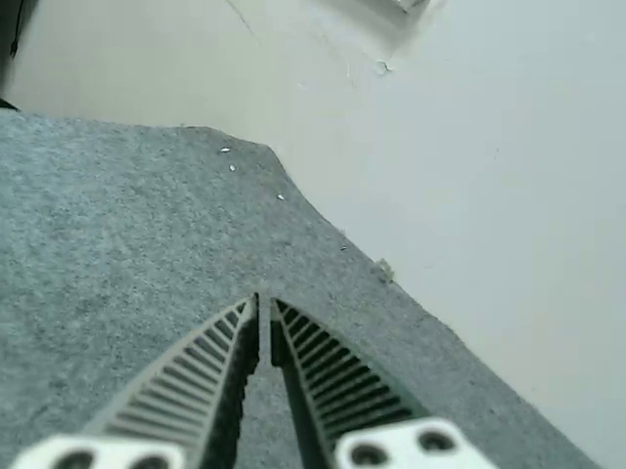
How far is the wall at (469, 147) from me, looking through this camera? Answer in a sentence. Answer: That's 45.4 centimetres.
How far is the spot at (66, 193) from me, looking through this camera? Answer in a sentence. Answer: That's 29.0 centimetres.
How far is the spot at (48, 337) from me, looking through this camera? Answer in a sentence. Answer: That's 21.4 centimetres.
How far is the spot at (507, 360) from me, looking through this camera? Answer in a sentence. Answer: That's 46.6 centimetres.
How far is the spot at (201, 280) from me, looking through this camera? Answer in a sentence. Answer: That's 29.7 centimetres.
